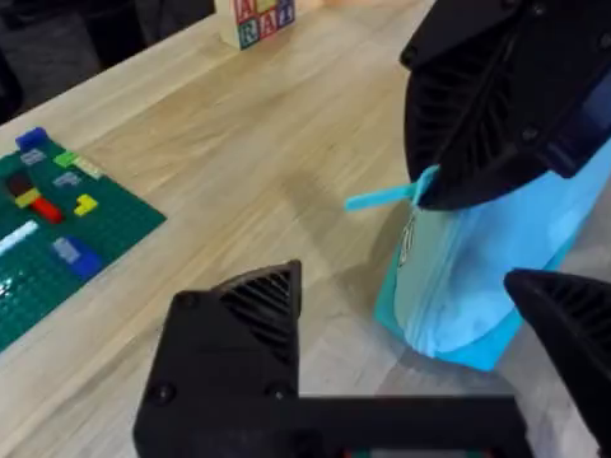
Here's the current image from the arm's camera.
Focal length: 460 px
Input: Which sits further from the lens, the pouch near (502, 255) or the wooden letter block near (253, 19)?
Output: The wooden letter block.
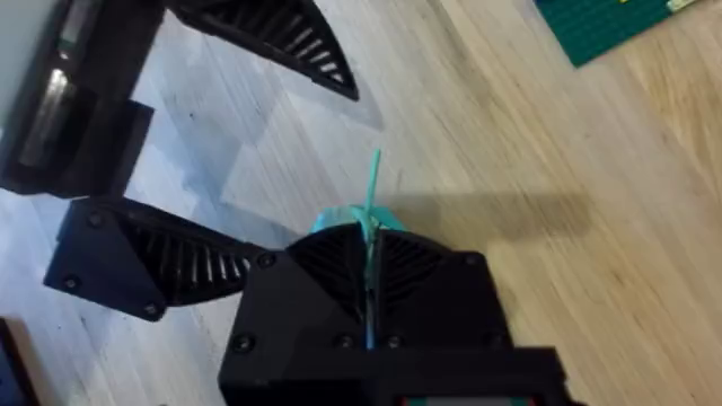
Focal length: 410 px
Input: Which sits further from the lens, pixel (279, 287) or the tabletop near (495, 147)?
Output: The tabletop near (495, 147).
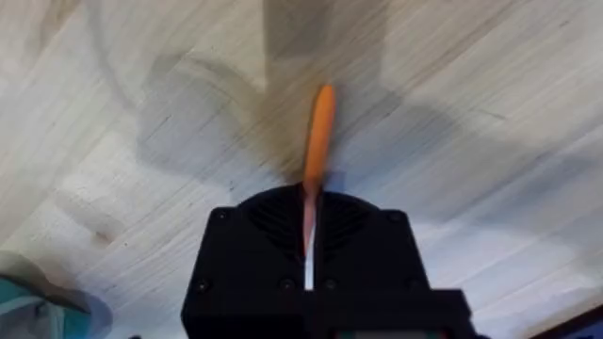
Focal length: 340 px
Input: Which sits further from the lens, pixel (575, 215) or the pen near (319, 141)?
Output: Pixel (575, 215).
